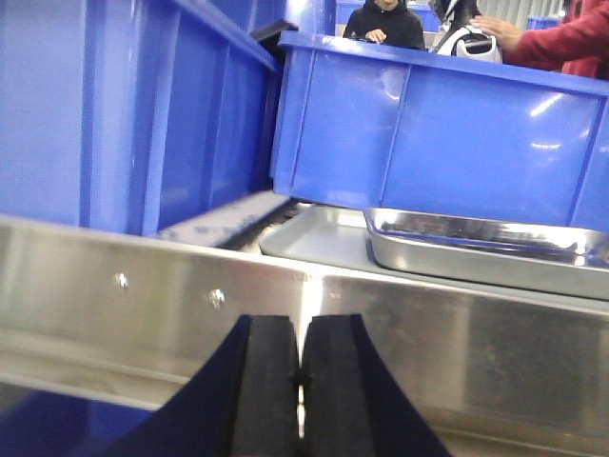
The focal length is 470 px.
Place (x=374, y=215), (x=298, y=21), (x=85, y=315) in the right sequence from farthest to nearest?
(x=298, y=21), (x=374, y=215), (x=85, y=315)

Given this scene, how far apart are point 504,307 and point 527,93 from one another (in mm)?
330

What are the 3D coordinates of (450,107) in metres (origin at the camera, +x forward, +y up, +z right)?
(0.493, 0.106, 0.164)

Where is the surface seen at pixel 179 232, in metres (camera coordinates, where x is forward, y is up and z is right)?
(0.316, -0.016, -0.076)

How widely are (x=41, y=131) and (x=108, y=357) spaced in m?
0.134

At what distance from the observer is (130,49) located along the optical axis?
0.865ft

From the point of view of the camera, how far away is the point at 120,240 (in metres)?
0.261

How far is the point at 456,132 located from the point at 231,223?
0.899ft

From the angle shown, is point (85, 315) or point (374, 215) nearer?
point (85, 315)

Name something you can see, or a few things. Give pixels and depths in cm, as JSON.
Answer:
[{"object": "rail", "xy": [152, 304], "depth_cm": 25.8}, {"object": "blue bin", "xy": [439, 143], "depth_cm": 50.1}, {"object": "tall blue wall", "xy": [143, 106], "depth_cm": 28.1}]

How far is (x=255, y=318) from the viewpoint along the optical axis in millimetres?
108

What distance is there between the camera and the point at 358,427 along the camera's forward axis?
2.81 inches

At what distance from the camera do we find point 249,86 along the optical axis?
0.458 m

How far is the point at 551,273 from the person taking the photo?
1.009ft

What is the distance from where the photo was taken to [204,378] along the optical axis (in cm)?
8.4

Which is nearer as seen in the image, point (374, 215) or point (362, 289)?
point (362, 289)

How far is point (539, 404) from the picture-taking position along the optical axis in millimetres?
230

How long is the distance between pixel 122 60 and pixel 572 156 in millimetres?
445
